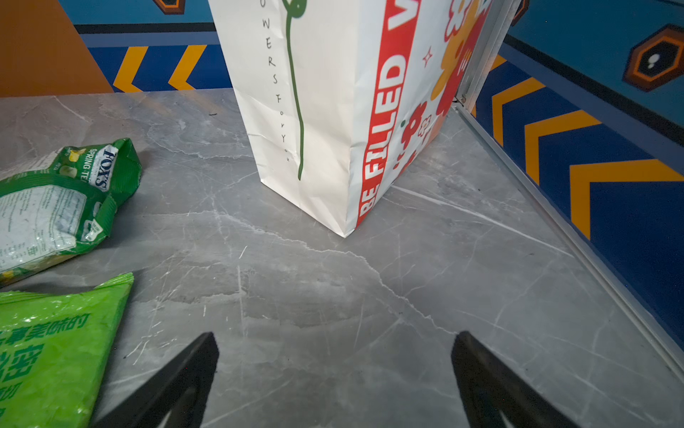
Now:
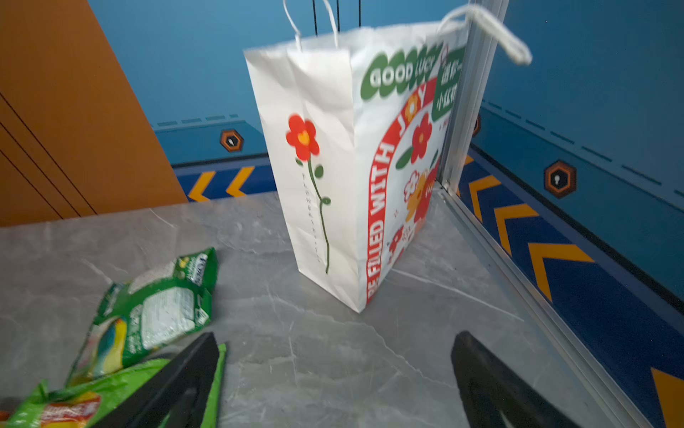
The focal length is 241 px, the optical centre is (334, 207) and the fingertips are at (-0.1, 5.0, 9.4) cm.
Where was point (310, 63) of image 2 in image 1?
out of view
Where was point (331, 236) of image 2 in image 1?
[308, 105]
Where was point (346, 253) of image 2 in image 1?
[332, 134]
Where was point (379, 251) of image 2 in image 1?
[388, 134]
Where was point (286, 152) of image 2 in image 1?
out of view
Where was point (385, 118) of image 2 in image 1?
out of view
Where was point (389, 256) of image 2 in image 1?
[398, 151]
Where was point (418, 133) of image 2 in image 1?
out of view
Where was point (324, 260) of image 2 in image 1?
[296, 156]
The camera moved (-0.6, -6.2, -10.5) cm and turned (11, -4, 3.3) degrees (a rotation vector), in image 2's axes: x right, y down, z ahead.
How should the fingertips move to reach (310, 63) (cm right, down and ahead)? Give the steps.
Match in image 1: out of view, so can't triangulate
Depth: about 17.2 cm
Right of the camera: about -1.7 cm
Down from the camera: about -9.6 cm
Offset = (right, down, depth) - fingertips = (-1.7, -9.6, 17.2) - (-0.1, 5.0, 9.4) = (-1.6, -14.6, 7.8) cm
Would the fingertips close on that exact spot? no
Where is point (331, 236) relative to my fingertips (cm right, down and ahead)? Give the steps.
Match in image 1: (308, 105)
Lens distortion: small
Without the rotation = (308, 105) rotated by (-11, 4, -3.3) degrees = (322, 157)
Shift in y = 157 - 236 = -79 px
Pixels from centre = 157 - 207 = -50 px
Depth = (focal length * move down - pixels from centre * move ahead) / shift = (241 * (-6.2) - (-50) * (-10.5)) / (-79) = (-1494.2 - 525) / (-79) = -2019.2 / (-79) = 25.6 cm
Right of the camera: about -0.3 cm
Down from the camera: about 2.9 cm
Offset = (right, down, depth) - fingertips = (-0.3, 2.9, 25.6) - (-0.1, 5.0, 9.4) = (-0.2, -2.1, 16.2) cm
Would the fingertips close on that exact spot? no
